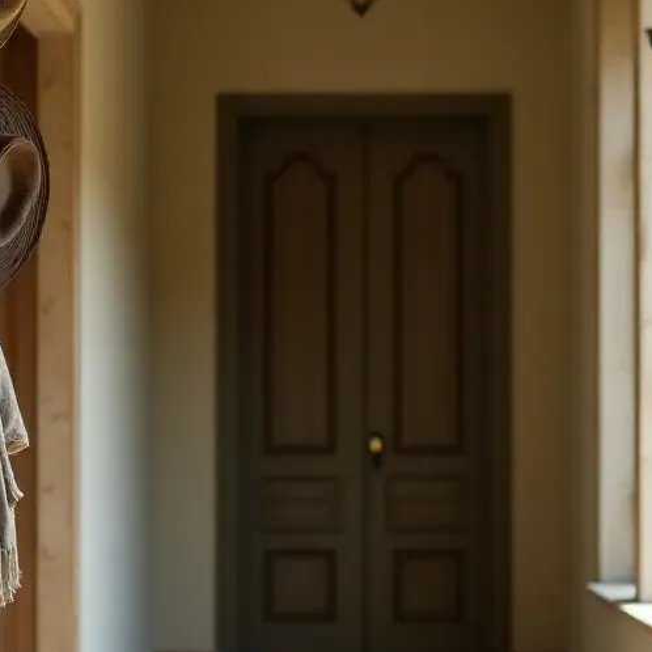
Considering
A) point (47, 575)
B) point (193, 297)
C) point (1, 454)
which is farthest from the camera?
point (193, 297)

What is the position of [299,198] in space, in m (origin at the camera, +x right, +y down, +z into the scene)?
(-0.14, -0.65, 9.94)

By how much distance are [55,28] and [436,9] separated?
3.09 metres

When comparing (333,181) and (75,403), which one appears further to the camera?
(333,181)

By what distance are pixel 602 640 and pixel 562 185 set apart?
2538 mm

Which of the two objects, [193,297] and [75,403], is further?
[193,297]

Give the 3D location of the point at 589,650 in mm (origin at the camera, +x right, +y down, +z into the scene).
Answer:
(1174, 1441, 8622)

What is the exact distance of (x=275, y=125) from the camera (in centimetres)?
994

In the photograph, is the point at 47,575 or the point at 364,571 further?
the point at 364,571

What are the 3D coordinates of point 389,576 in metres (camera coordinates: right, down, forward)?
(0.32, 1.27, 9.86)

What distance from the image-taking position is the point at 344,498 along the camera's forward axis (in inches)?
389

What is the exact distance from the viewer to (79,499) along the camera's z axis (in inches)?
287

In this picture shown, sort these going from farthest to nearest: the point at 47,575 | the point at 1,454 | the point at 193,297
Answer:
the point at 193,297 → the point at 47,575 → the point at 1,454

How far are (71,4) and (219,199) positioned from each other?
8.76 feet

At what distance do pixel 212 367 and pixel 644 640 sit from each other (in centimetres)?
331

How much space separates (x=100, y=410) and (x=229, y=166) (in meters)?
2.20

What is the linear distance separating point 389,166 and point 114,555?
2735mm

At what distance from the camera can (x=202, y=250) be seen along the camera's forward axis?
9711 mm

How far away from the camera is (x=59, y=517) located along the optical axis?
718 centimetres

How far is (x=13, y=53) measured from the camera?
7211 mm

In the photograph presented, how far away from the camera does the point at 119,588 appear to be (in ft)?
27.6

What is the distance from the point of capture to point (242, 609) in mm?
9847

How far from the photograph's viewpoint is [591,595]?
8533 mm
